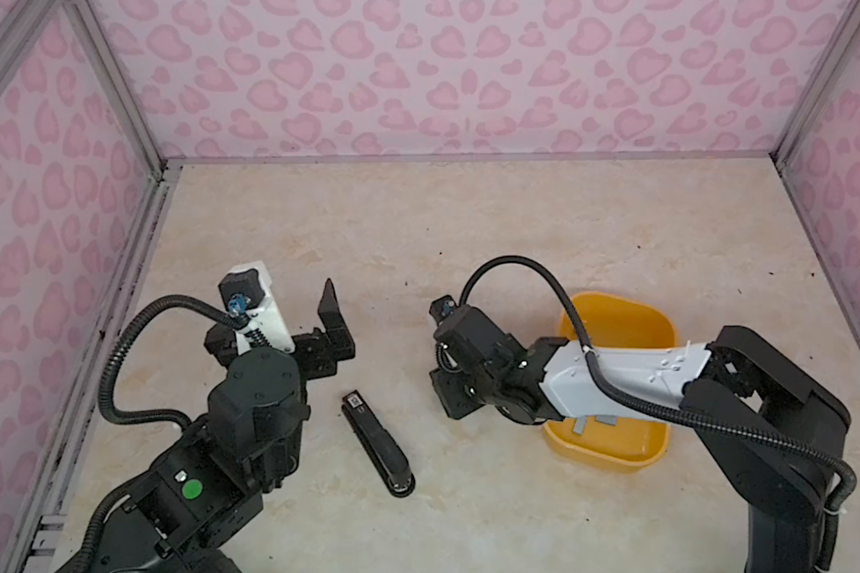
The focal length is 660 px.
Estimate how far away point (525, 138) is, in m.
1.236
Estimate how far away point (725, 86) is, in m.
1.154
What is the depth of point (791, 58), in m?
1.109
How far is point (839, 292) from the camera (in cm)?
109.6
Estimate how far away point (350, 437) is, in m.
0.893
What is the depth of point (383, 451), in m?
0.862
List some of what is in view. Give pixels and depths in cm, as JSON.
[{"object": "black stapler", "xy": [387, 455], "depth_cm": 85.8}]
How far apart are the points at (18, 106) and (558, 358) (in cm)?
78.2
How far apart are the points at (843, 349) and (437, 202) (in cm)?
67.6
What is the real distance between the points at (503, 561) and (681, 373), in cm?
41.3
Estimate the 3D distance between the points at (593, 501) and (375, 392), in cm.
32.7
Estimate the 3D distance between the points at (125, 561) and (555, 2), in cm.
90.4
